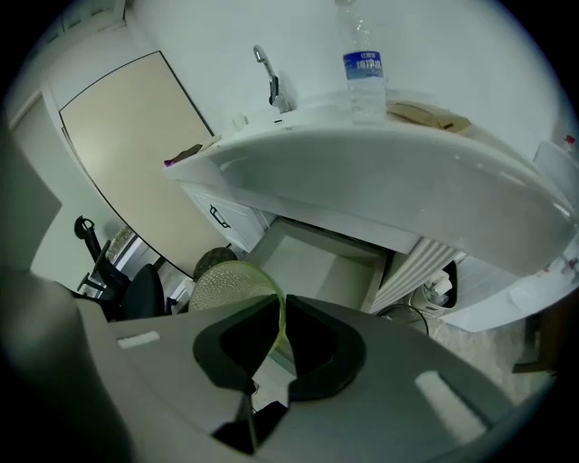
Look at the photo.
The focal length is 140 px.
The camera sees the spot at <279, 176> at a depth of 9.6 centimetres.
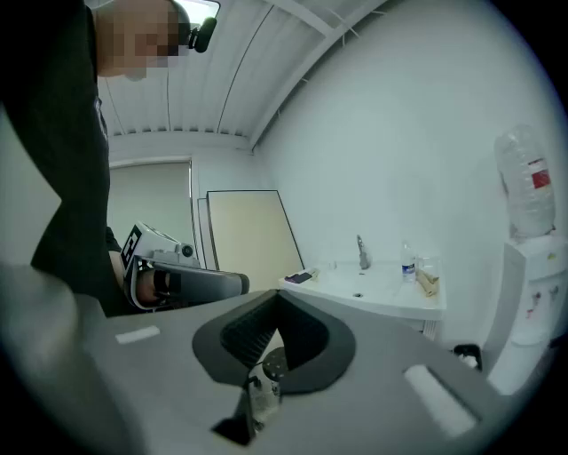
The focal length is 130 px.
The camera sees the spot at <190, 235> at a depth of 146.5 centimetres.
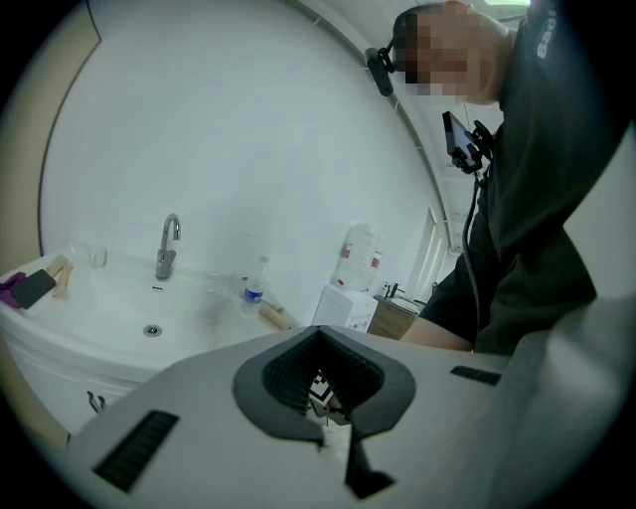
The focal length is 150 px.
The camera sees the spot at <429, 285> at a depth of 367.4 centimetres.
